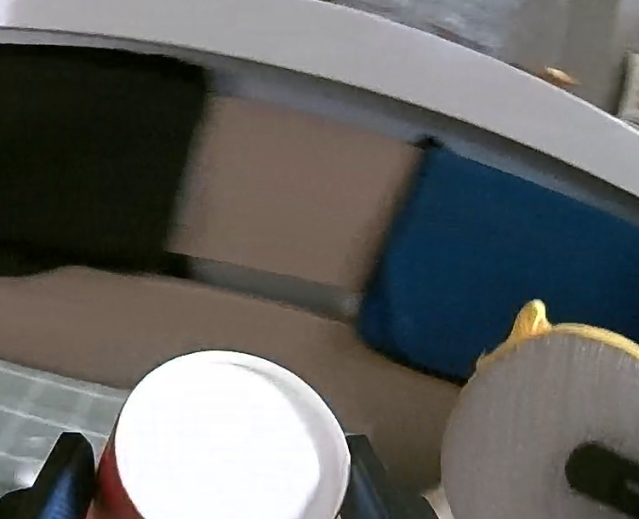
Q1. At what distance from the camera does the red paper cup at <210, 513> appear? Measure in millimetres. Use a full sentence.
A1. The z-distance from the camera to the red paper cup at <210, 513> is 89 millimetres.

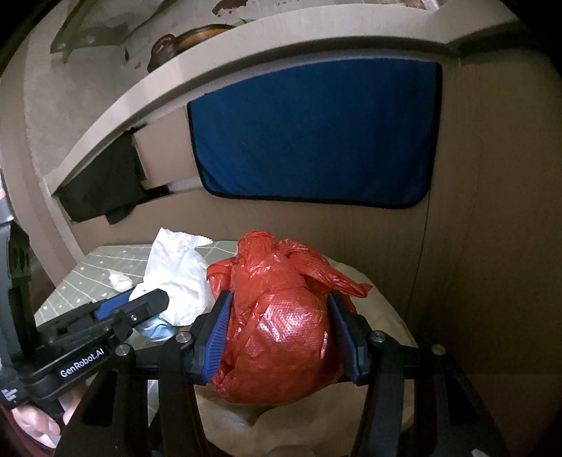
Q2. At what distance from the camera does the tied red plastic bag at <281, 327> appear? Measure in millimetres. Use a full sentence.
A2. The z-distance from the camera to the tied red plastic bag at <281, 327> is 90 millimetres.

